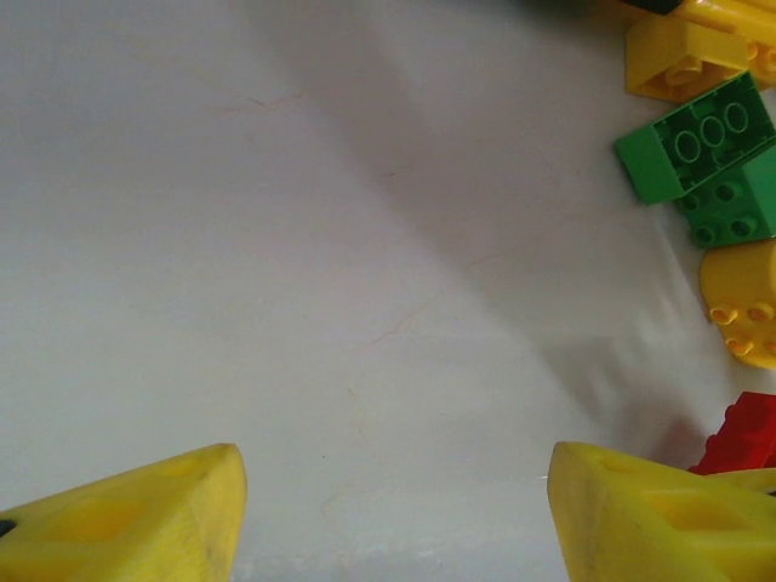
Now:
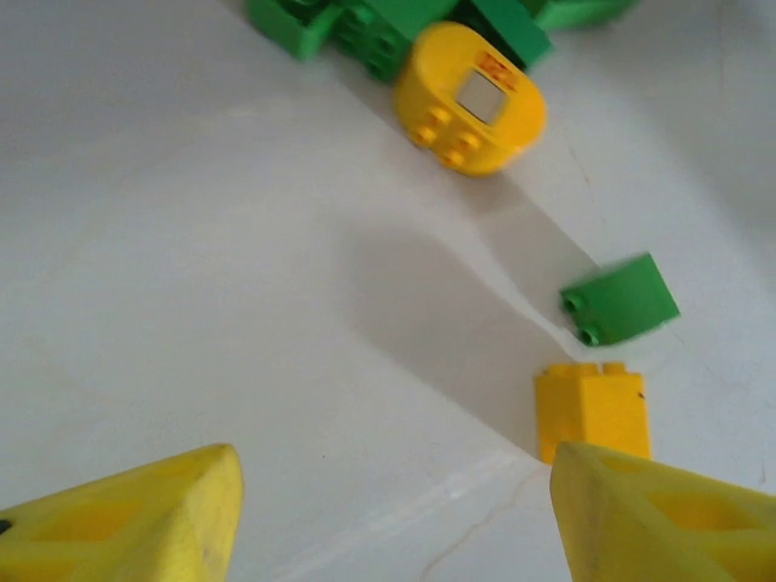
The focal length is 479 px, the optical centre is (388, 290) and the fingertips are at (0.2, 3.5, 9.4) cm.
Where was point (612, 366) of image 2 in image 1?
out of view
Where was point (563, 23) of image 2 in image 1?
out of view
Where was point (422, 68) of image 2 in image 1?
[774, 266]
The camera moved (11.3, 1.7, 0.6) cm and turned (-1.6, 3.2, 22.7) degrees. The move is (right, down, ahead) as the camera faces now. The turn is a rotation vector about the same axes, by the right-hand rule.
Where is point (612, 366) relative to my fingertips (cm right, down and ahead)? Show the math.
Same point in image 1: out of view, so can't triangulate
Depth by eye: about 19.8 cm
Right of the camera: about 9.4 cm
Down from the camera: about 3.2 cm
Offset = (right, down, depth) - fingertips = (9.4, 3.2, 19.8) - (0.2, 3.5, 9.4) = (9.2, -0.3, 10.4) cm
Between the fingers? no
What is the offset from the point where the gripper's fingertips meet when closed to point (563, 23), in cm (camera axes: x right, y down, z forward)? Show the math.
Same point in image 1: out of view, so can't triangulate
Depth by eye: about 24.6 cm
Right of the camera: about 9.1 cm
Down from the camera: about -13.9 cm
Offset = (right, down, depth) - fingertips = (9.1, -13.9, 24.6) - (0.2, 3.5, 9.4) = (8.9, -17.4, 15.2) cm
Between the fingers? no
